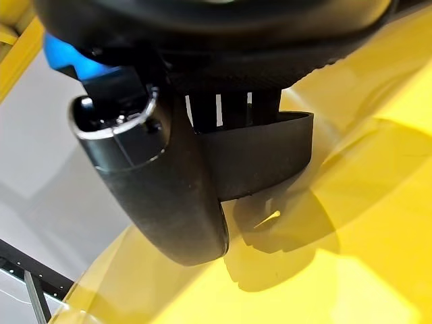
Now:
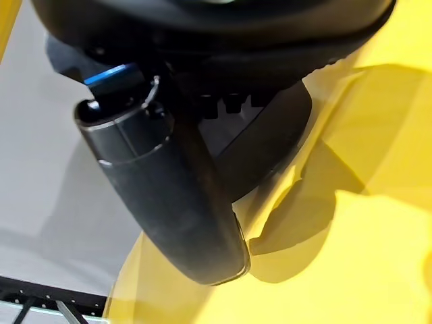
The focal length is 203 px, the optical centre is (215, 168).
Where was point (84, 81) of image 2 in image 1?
on the gripper
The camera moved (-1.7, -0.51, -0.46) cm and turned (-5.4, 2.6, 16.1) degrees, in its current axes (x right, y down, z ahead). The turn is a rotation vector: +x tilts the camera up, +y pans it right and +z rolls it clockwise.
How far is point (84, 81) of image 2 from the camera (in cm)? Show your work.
Match in image 1: it moves with the camera, so can't triangulate
Estimated depth ≈ 4.8 cm
